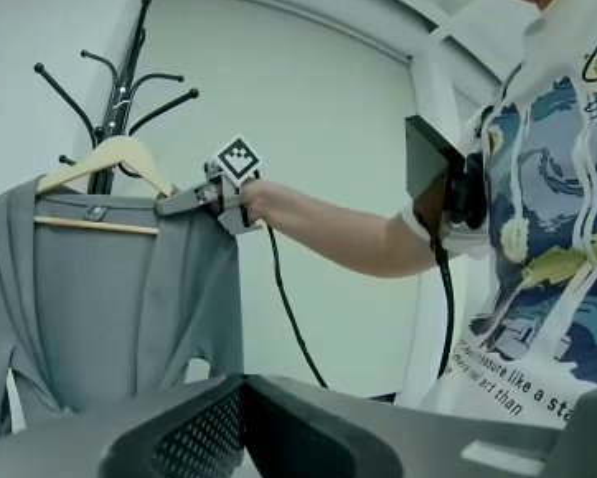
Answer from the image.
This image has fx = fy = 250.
Q: What's the depth to the garment seen at (106, 317)?
A: About 32.7 cm
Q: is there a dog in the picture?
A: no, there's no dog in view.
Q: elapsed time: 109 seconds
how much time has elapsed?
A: 109 seconds
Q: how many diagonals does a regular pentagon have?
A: a regular pentagon has five diagonals.
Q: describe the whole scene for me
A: a grey open-front garment hangs on a light wooden hanger at the left, with a black coat rack behind it. a person on the right reaches over with a gripper device that has a square marker on it, and a dark flat panel is by their upper arm. the wall behind is pale, and part of a dark gripper fills the bottom of the view.
Q: Estimate the distance between the camera and pixel (188, 28).
A: About 85.7 cm
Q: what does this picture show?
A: a person in a printed white top is using a hand-held gripper with a black and white marker on it to hold a grey garment on a wooden hanger.
